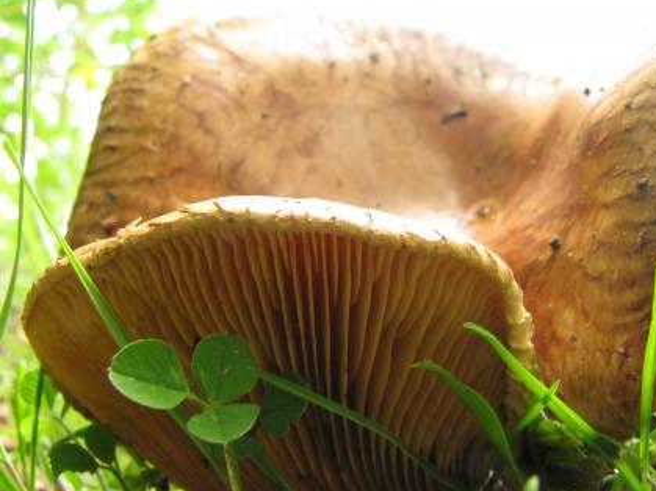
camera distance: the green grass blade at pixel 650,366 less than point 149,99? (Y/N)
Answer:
Y
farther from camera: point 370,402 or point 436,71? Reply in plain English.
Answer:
Of point 370,402 and point 436,71, the one sitting further away is point 436,71.
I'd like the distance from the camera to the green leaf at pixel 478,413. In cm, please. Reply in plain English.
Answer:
The distance between the lens and the green leaf at pixel 478,413 is 15.8 cm.
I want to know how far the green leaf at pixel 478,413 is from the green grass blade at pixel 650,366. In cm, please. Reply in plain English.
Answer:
Measured point to point, the green leaf at pixel 478,413 and the green grass blade at pixel 650,366 are 2.4 cm apart.
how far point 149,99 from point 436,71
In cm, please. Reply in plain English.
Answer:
From point 149,99 to point 436,71 it is 6.0 cm.
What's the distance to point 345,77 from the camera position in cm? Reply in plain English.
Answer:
The camera sees point 345,77 at a depth of 22.9 cm.
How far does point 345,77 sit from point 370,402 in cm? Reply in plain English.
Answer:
distance from point 370,402 to point 345,77 is roughly 8.3 cm
